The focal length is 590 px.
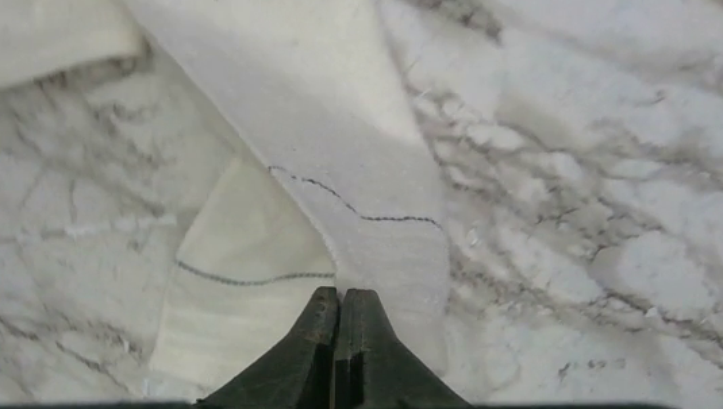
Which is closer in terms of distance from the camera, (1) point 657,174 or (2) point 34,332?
(2) point 34,332

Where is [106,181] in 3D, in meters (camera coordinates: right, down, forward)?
(-0.146, -0.013, 0.338)

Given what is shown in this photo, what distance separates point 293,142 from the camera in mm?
334

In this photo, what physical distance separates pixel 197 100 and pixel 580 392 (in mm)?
287

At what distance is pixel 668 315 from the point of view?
35.5 cm

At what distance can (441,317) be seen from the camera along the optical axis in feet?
1.125

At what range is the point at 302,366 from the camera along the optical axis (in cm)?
9.2

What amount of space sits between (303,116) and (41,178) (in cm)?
15.3

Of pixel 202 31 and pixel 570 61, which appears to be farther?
pixel 570 61

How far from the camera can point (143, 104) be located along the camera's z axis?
1.115 feet

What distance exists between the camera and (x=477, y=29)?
1.155ft

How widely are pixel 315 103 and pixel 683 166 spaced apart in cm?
22.8

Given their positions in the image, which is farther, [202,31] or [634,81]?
[634,81]

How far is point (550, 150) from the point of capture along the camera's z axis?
0.353 metres

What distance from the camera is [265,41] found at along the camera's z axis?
0.333 metres

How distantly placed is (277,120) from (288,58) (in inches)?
1.39

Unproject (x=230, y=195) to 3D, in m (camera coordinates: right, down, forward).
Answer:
(-0.076, -0.005, 0.341)

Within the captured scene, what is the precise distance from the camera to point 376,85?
0.337m

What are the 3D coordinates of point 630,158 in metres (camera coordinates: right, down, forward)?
(0.165, -0.028, 0.356)

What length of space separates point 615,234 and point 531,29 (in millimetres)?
135

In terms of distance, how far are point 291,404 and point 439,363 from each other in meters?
0.282
